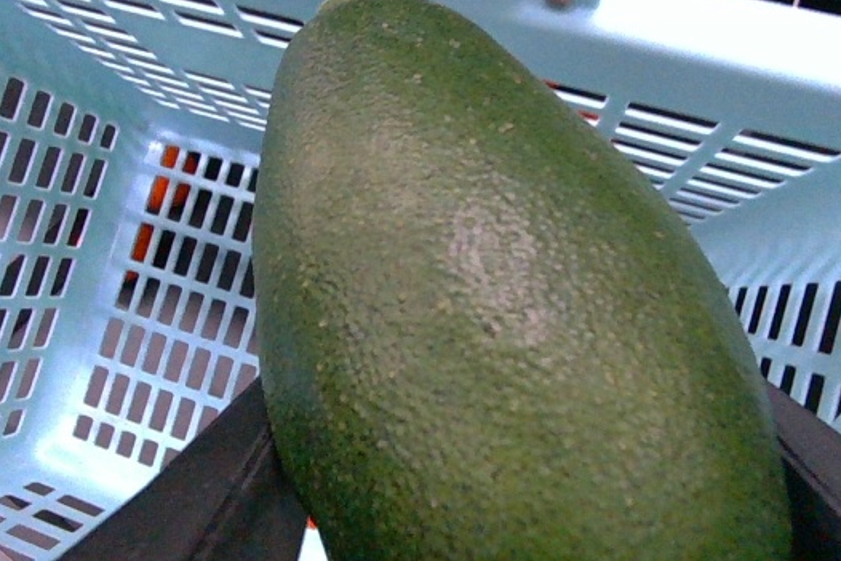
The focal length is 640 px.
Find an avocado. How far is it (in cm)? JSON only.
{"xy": [510, 379], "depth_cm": 5.8}
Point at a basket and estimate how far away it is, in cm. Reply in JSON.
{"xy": [112, 15], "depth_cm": 22.7}
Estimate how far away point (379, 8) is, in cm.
9.0
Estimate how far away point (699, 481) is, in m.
0.058
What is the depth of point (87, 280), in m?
0.356
